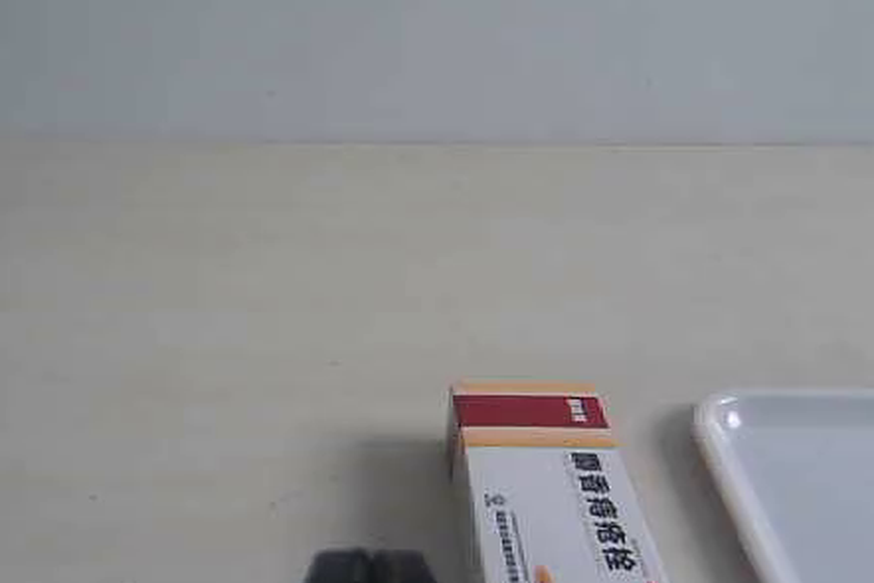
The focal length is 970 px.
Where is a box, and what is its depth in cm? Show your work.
Location: (564, 536)
Edges: (469, 549), (645, 522)
Span in the image = √((645 - 469)² + (549 - 522)²) = 178 px
Physical span ≈ 6.1 cm
Depth = focal length × physical span / span in the image = 970 × 6.1 / 178 = 33.2 cm
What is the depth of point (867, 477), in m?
0.40
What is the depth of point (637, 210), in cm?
60.1
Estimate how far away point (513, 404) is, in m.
0.39
